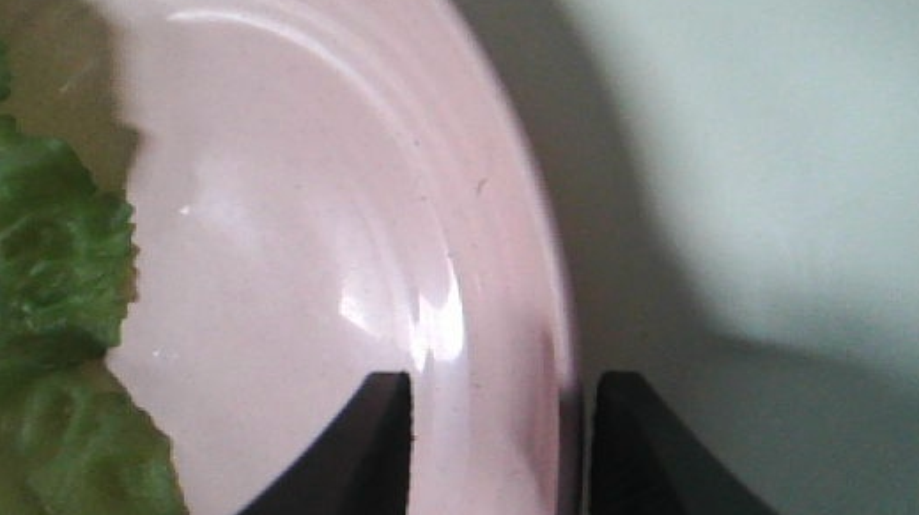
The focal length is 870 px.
Question: To center the gripper on the pink plate seen at (248,59), go left or right?
Answer: left

Question: Seen from my wrist camera, is the pink plate seen at (248,59) above or below my line, and how far? Round it. Don't use digits.
Answer: up by four centimetres

Question: How far must I push the gripper forward so the fingertips line up with the pink plate seen at (248,59)? Round it. Don't use digits.
Answer: eight centimetres

